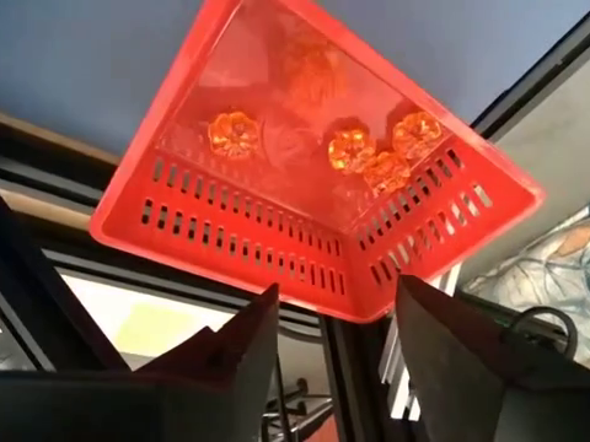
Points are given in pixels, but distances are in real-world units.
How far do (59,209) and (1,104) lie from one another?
0.053m

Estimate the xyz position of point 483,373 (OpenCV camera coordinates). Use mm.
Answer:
(30, 24, 63)

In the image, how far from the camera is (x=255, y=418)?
68mm

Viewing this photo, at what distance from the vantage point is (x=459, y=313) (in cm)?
8.0

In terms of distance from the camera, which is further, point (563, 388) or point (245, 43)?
point (245, 43)

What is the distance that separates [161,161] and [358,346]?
142 millimetres

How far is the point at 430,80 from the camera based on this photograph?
18.9 cm

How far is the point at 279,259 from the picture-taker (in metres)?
0.208

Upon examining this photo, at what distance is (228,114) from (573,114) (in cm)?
137.2

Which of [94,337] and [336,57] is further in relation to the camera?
[336,57]

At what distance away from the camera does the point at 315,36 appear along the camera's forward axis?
16.2 centimetres

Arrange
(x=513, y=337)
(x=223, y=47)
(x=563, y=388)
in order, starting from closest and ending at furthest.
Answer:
(x=563, y=388)
(x=513, y=337)
(x=223, y=47)

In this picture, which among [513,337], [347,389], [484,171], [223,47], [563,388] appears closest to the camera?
[563,388]

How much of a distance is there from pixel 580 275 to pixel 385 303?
1.575m

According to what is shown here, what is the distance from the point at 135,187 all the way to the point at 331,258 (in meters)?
0.115

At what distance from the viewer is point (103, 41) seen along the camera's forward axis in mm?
158

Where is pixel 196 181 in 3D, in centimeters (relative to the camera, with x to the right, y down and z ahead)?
(-4.9, -2.0, 19.7)

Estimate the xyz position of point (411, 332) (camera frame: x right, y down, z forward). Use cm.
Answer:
(2.6, 2.5, 9.0)

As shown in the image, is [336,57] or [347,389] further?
[347,389]

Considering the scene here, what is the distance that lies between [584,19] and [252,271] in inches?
7.37

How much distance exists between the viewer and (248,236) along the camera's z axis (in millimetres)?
201

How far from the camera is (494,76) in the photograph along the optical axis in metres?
0.192

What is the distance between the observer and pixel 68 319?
139 millimetres
